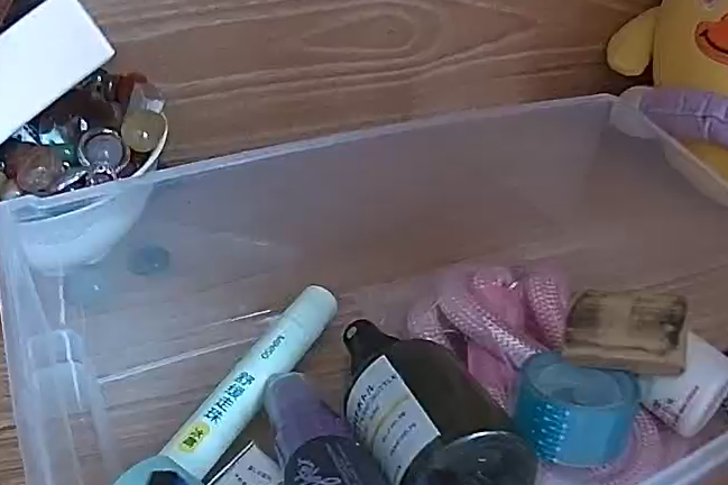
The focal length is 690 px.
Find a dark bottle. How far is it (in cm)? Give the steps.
Pixel: (415, 404)
Opposite edges: (376, 460), (478, 385)
Apparent size = √((478 - 376)² + (460 - 385)²) = 127 px
Physical size ≈ 3.5 cm
Depth = focal length · physical size / apparent size = 690 · 3.5 / 127 = 19.0 cm
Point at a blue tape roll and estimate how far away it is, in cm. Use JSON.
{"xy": [577, 414], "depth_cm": 18.3}
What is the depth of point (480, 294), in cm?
24.8
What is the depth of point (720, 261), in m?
0.239
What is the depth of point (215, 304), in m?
0.264
